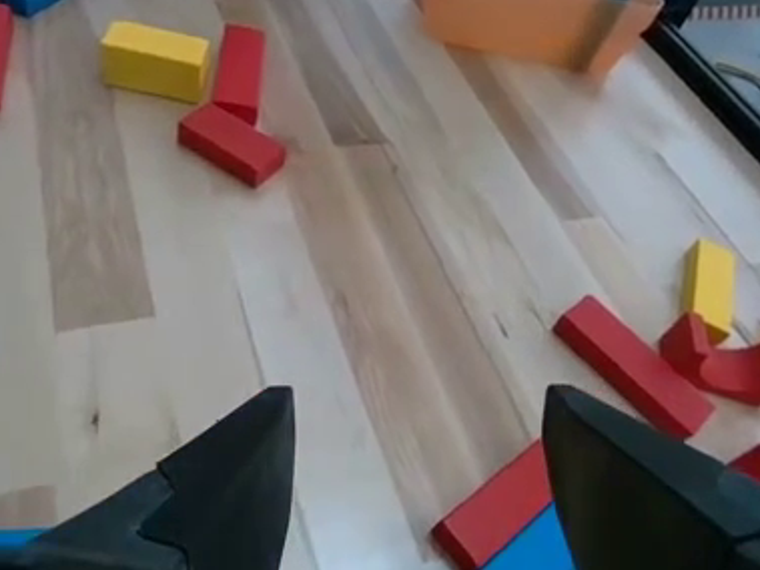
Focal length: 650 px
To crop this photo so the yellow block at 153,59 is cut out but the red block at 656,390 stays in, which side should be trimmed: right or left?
left
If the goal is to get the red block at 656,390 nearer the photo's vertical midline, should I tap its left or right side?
right
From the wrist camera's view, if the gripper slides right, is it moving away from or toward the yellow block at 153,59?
away from
